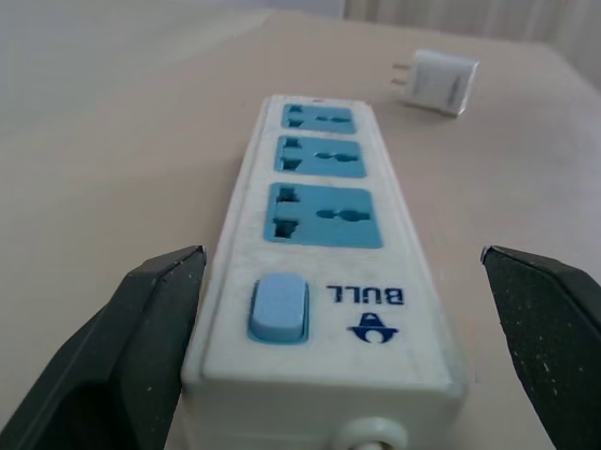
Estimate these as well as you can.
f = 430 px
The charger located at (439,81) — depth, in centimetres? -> 29.6cm
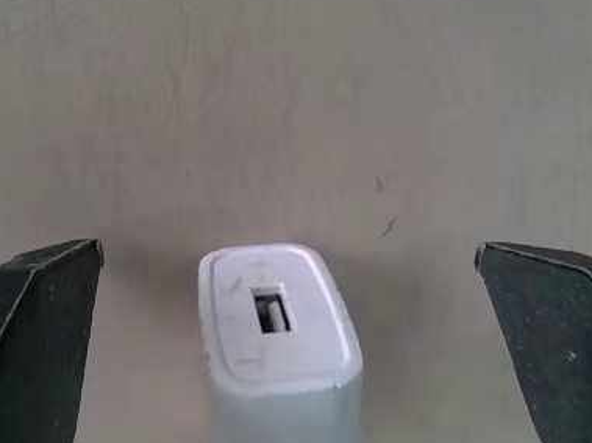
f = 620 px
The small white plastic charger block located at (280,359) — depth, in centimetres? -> 9.1cm
